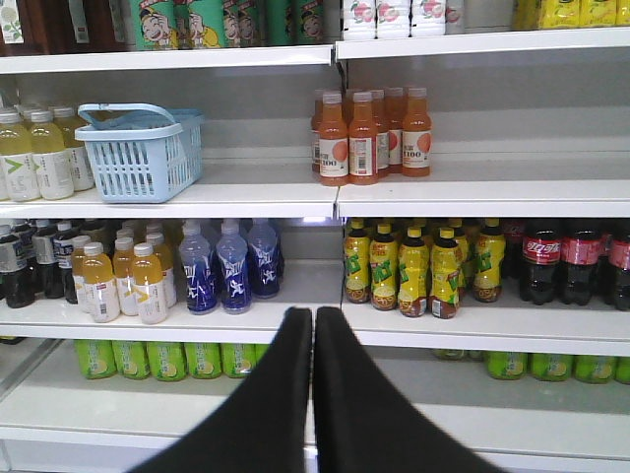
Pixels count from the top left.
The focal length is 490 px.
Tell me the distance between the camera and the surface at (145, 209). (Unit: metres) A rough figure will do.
1.0

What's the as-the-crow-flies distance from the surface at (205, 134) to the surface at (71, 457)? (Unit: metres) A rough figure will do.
0.9

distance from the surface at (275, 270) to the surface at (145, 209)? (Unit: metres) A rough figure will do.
0.4

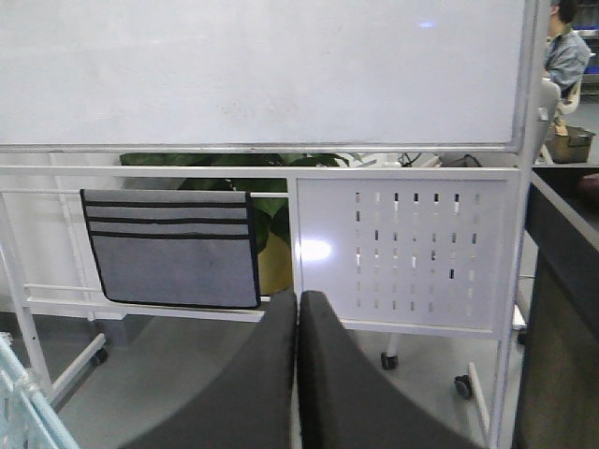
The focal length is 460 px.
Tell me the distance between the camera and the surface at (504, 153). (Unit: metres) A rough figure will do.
0.9

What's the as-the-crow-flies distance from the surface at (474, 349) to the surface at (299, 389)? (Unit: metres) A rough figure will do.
1.6

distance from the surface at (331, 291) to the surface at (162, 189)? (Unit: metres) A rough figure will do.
0.4

